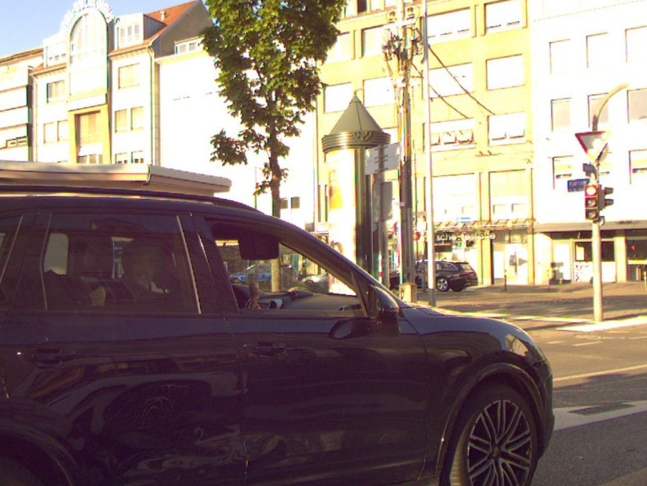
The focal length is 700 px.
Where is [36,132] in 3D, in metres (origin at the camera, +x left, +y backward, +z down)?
(24.88, -57.64, -9.26)

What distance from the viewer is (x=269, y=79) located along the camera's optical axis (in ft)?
38.6

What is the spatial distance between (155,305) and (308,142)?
4487cm

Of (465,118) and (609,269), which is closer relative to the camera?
(609,269)

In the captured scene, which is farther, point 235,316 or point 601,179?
point 601,179

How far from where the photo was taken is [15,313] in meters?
2.53

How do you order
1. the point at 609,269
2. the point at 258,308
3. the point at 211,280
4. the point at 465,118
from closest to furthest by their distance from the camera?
the point at 258,308
the point at 211,280
the point at 609,269
the point at 465,118

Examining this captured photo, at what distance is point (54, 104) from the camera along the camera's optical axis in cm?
5676

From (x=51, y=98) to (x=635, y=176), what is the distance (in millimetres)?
43484

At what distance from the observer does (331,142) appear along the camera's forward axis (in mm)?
17591

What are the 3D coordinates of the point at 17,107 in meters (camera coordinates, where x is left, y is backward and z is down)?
(27.07, -58.71, -11.57)

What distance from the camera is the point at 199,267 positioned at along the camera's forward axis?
15.8 ft

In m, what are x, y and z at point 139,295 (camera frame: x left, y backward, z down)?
(0.82, -3.03, 0.22)

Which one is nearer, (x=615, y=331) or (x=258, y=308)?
(x=258, y=308)

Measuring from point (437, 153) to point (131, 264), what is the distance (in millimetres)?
41911

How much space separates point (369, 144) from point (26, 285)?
475 inches

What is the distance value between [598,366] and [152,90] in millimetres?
47440

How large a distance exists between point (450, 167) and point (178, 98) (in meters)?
21.0

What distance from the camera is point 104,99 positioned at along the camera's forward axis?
5400 cm

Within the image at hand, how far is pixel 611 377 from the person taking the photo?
29.1 ft

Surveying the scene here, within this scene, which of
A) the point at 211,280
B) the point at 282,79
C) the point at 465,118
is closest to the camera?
the point at 211,280

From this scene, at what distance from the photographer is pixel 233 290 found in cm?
433

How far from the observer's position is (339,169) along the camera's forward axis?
57.4 feet
